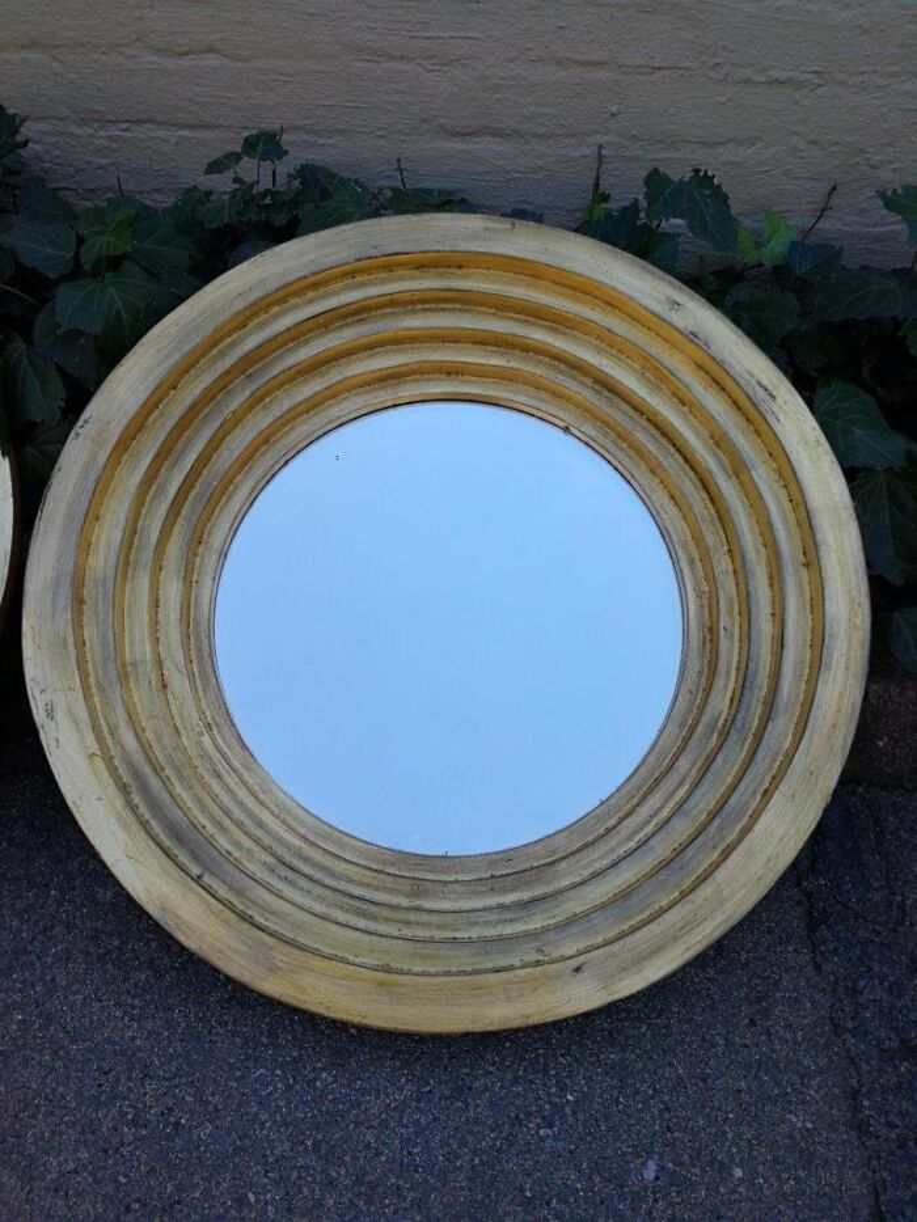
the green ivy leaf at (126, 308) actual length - 0.10 m
